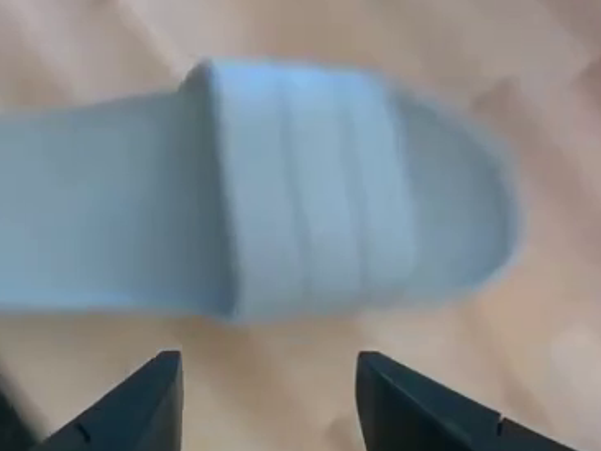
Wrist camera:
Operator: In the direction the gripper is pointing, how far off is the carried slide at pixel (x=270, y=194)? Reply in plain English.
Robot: That'd be 0.083 m.
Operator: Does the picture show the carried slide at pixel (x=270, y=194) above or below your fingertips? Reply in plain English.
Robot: The carried slide at pixel (x=270, y=194) appears above the fingertips in the picture.
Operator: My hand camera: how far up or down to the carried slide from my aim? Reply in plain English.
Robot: Jog 0.022 m up.
